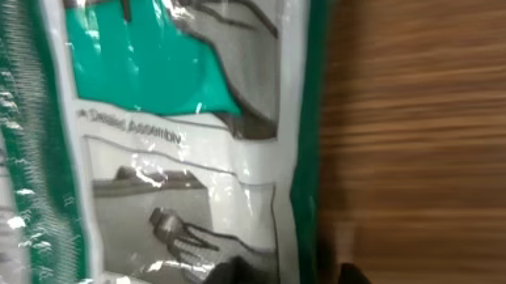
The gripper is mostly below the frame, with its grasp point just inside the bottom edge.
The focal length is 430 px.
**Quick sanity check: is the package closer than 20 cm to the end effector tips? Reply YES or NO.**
YES

